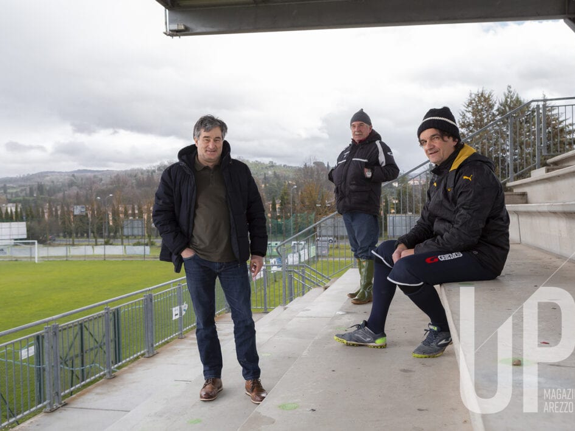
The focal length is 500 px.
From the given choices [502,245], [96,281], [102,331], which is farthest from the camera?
[96,281]

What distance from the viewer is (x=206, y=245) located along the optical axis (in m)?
2.85

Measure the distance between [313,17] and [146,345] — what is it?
7.21 m

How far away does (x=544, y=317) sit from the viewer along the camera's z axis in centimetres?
194

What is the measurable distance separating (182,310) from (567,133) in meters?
8.40

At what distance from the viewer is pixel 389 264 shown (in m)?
2.72

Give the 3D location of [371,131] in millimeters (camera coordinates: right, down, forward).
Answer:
(740, -747, 4450)

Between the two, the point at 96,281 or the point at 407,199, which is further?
the point at 96,281

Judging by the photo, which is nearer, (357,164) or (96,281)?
(357,164)

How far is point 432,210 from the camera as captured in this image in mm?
2729

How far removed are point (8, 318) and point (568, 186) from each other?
50.0 meters

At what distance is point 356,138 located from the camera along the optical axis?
4337mm

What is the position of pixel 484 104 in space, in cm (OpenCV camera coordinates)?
(1618, -915, 4164)

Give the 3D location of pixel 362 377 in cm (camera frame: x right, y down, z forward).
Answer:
(36, 77, 238)

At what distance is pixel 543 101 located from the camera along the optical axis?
707cm

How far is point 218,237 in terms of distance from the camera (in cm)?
286

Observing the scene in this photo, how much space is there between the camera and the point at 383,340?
282 centimetres

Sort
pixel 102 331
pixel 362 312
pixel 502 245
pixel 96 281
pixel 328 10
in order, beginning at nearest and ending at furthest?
pixel 502 245, pixel 362 312, pixel 328 10, pixel 102 331, pixel 96 281

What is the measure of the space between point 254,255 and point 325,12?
4970 mm

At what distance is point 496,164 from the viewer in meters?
8.08

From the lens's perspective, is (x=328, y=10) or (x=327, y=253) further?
(x=327, y=253)

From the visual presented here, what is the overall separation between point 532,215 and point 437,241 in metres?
2.58

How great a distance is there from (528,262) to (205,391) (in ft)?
7.56
